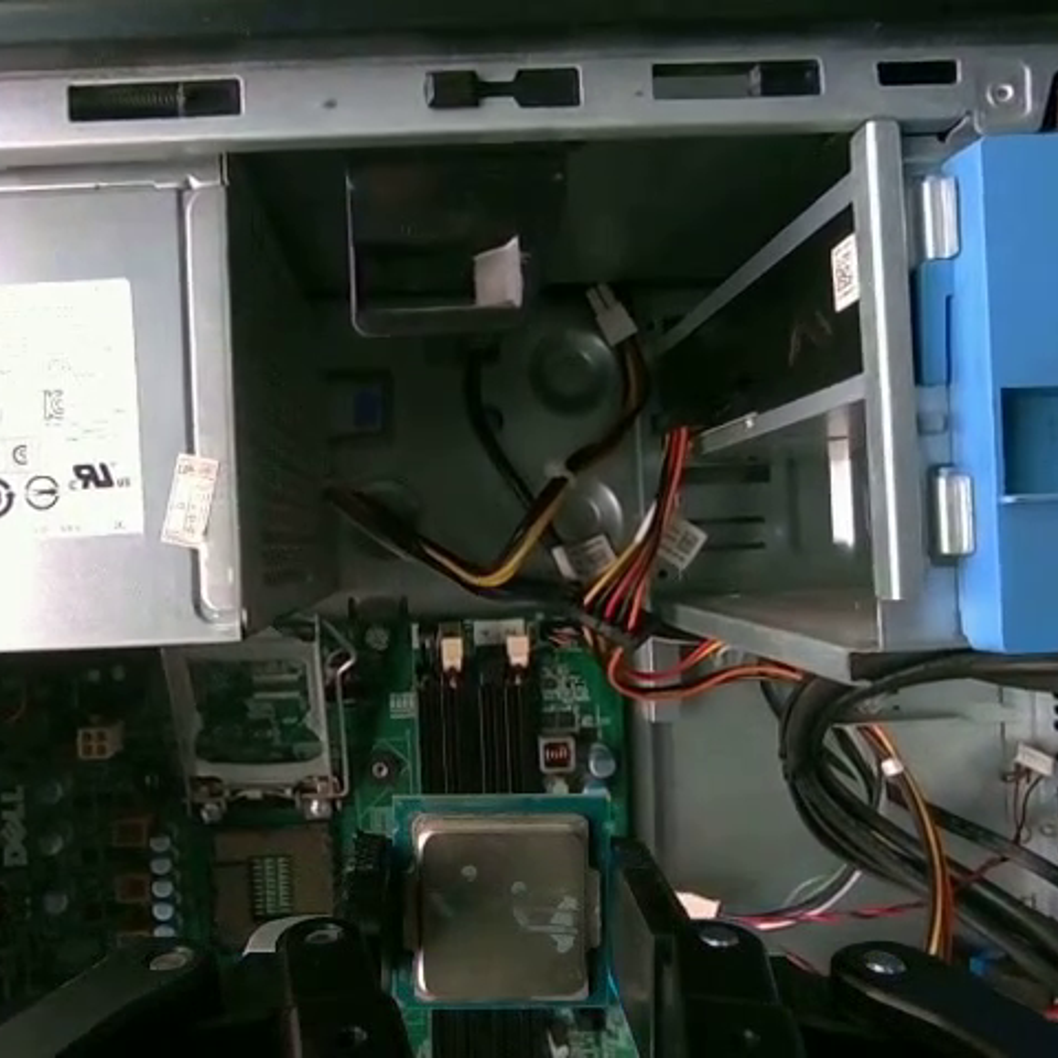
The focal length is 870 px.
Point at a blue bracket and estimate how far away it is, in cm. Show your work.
Pixel: (1052, 397)
Edge pixels: (1033, 135), (1033, 651)
Size in the image = 651 - 135 = 516 px
True size: about 8.1 cm
Distance = focal length * true size / size in the image = 870 * 8.1 / 516 = 13.7 cm
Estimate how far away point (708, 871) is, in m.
0.30
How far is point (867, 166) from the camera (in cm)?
14.0
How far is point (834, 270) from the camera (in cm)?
16.4
